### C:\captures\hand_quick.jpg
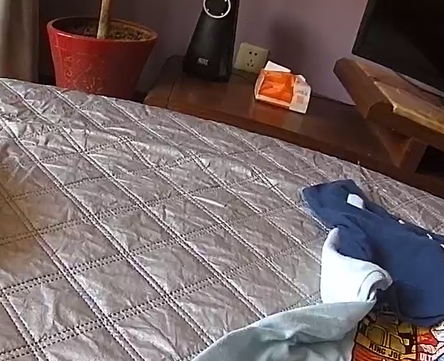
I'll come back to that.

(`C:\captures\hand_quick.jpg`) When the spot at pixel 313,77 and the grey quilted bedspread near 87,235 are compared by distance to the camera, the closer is the grey quilted bedspread near 87,235.
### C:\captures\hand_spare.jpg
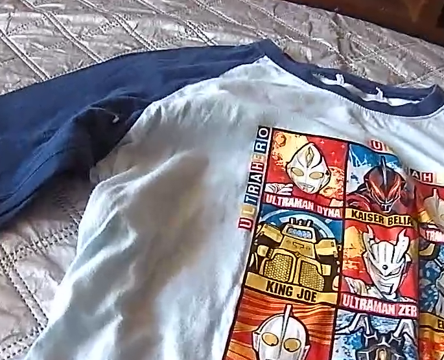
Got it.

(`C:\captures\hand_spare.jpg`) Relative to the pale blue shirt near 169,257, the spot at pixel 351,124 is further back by 4 inches.
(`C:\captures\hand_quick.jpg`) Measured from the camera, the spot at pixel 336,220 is 17 inches away.
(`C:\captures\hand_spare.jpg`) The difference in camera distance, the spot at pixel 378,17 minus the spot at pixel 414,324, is 27 inches.
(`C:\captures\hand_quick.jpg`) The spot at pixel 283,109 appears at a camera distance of 46 inches.
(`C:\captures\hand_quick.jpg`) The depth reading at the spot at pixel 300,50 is 55 inches.
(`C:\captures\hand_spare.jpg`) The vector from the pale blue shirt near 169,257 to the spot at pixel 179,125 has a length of 4 inches.
